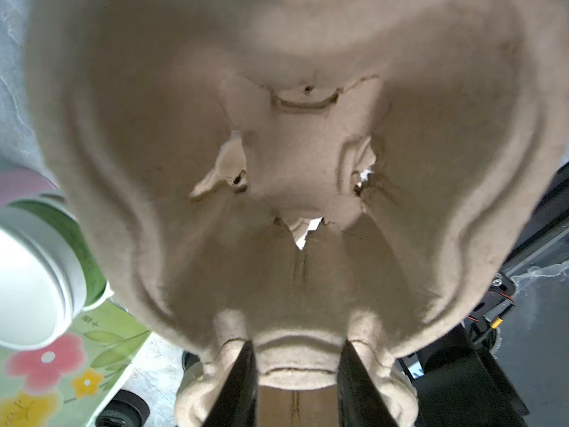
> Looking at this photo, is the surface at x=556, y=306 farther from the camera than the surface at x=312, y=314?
yes
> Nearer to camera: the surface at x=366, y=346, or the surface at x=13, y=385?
the surface at x=366, y=346
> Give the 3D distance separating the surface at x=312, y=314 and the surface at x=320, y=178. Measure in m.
0.048 meters
